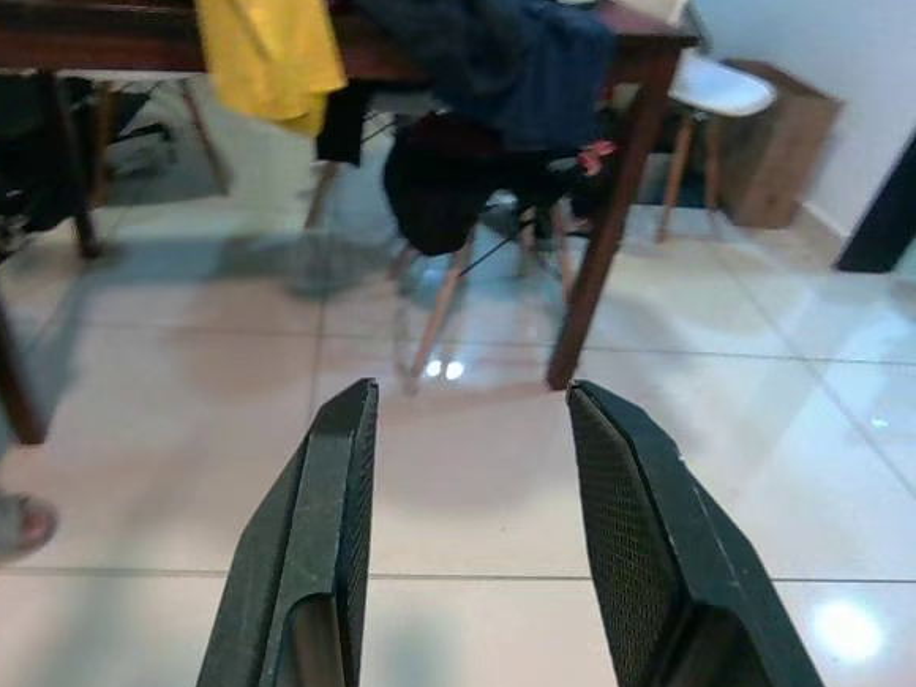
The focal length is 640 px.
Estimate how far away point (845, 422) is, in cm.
119.3
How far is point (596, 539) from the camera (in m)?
0.10
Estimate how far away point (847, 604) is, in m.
0.88
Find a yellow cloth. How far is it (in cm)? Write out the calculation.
Position in the image: (261, 19)
Edge pixels: (204, 51), (333, 27)
Size in the image = √((333 − 204)² + (51 − 27)²) = 131 px
Real size ≈ 13.7 cm
Distance from the camera = focal length × real size / size in the image = 640 × 13.7 / 131 = 66.9 cm
